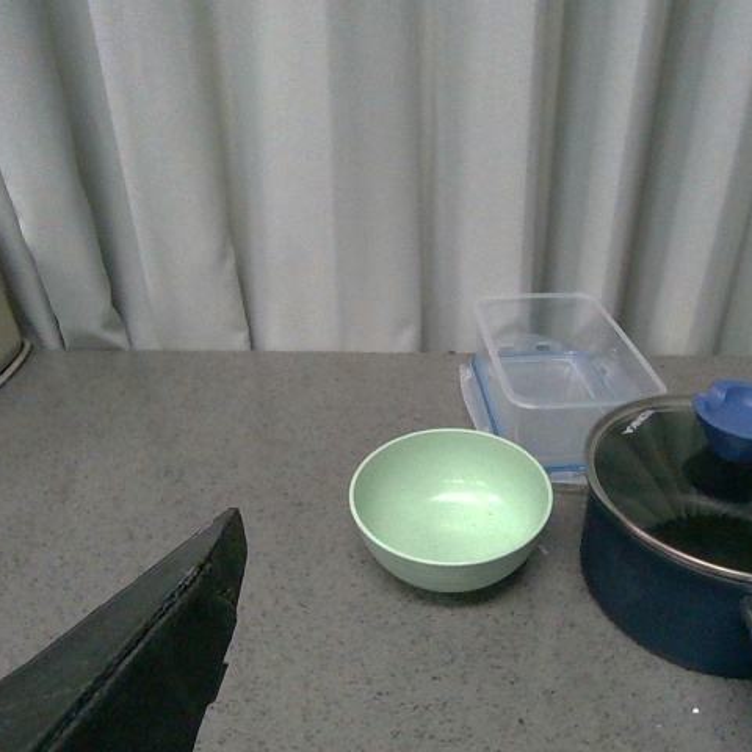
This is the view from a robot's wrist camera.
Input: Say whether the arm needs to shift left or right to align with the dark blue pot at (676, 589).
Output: right
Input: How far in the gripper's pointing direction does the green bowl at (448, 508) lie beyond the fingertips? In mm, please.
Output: 285
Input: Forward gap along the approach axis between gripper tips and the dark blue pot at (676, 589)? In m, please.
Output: 0.162
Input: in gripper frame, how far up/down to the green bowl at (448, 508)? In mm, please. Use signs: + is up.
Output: -248
